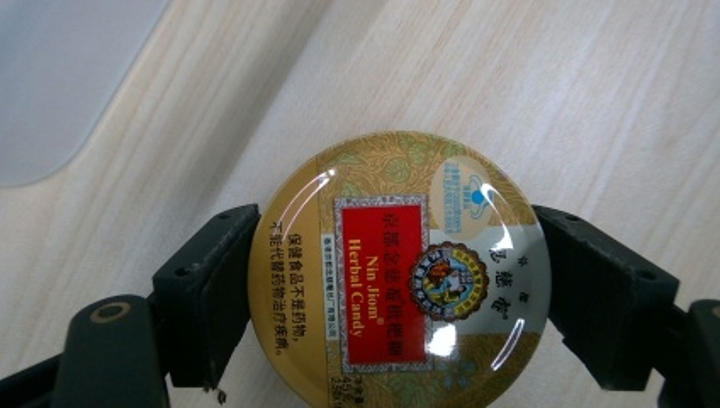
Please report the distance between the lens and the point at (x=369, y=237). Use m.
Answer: 0.075 m
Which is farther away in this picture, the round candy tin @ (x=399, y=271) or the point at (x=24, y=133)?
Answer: the point at (x=24, y=133)
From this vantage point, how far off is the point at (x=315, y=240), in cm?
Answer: 7.6 cm
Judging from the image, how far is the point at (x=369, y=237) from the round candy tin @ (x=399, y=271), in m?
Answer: 0.018 m
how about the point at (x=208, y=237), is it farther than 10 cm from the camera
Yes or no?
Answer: no
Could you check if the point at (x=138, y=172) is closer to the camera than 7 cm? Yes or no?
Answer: no
